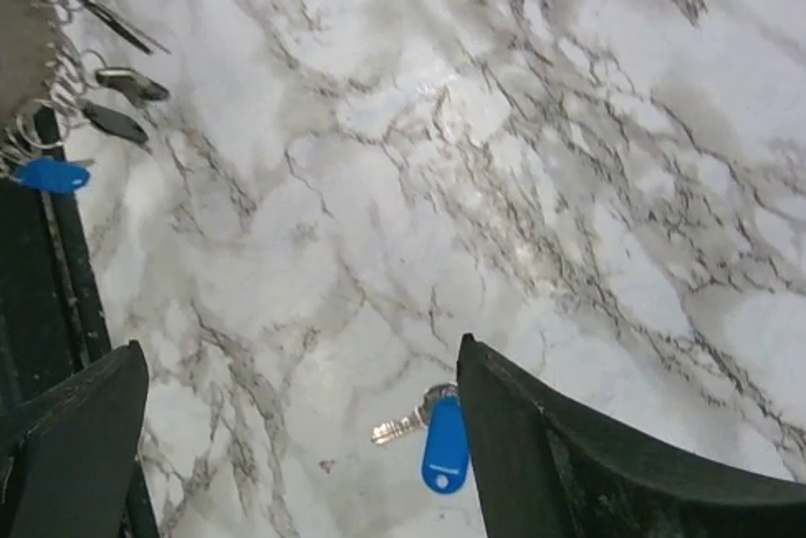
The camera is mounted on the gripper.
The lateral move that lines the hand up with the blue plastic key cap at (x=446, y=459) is 66 mm right.
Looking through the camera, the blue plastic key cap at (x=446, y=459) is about 324 mm away.
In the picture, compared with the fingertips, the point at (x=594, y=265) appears higher.
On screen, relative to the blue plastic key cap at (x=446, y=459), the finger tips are higher.
